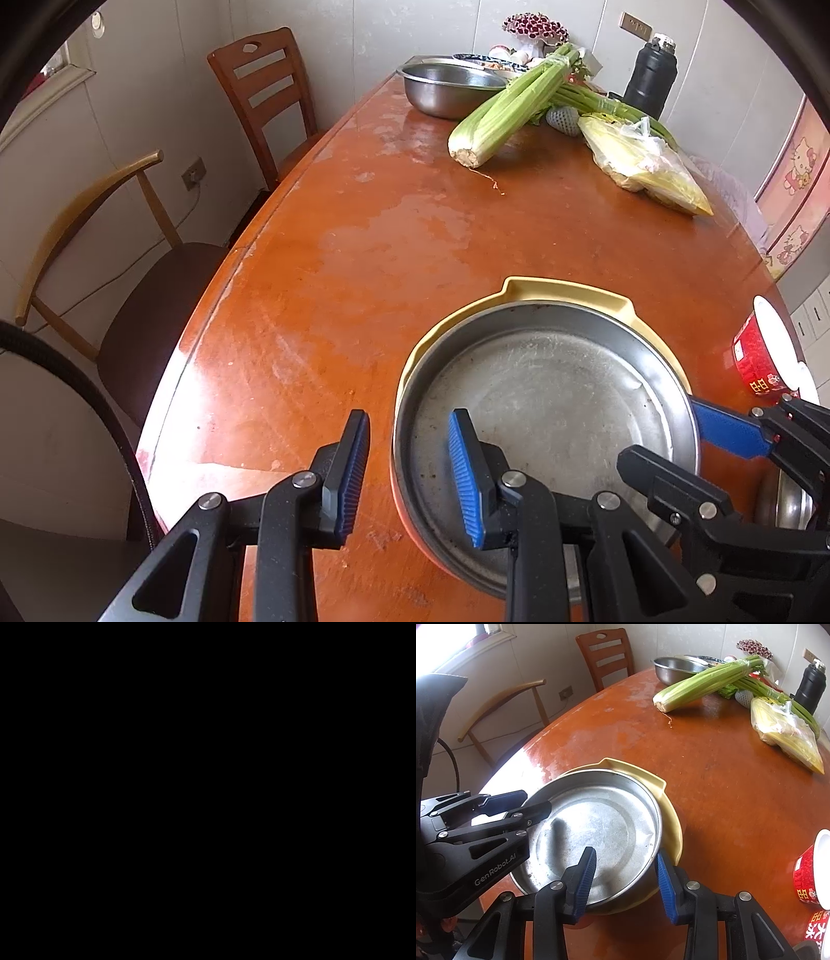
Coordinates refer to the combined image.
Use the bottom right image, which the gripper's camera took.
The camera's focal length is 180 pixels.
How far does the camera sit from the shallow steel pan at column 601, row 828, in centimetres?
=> ~14.7 cm.
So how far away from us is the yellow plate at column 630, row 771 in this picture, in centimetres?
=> ~16.9 cm.
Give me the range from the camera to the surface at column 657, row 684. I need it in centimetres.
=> ~40.8 cm.
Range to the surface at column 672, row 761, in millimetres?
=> ~243 mm.
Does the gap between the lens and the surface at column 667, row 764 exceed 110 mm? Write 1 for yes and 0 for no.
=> 1
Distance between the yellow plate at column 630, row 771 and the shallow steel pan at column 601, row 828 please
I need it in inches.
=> ~2.4 in.
